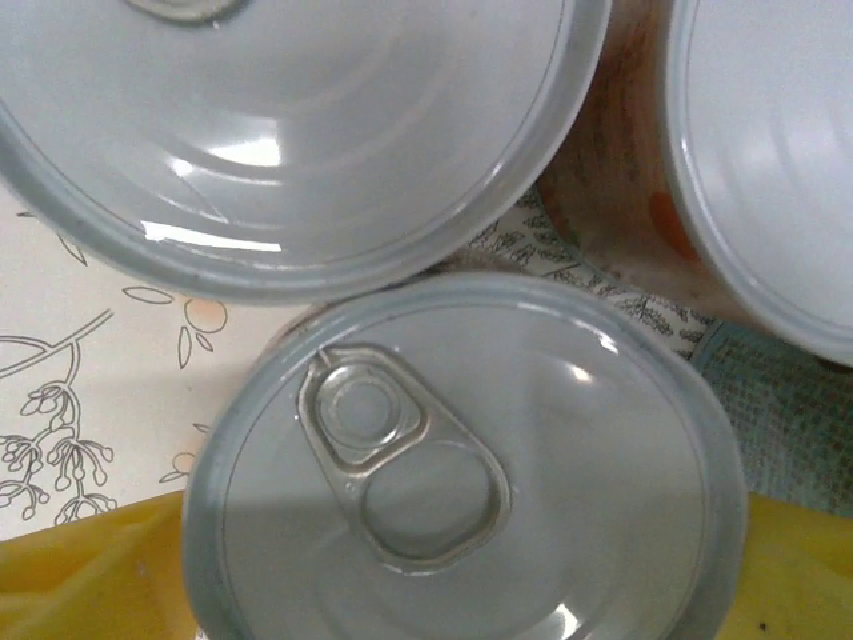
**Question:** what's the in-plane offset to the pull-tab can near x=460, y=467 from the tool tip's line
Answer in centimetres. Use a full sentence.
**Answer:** The alignment correction needed for the pull-tab can near x=460, y=467 in the end effector's frame is 0.2 centimeters right and 2.0 centimeters up.

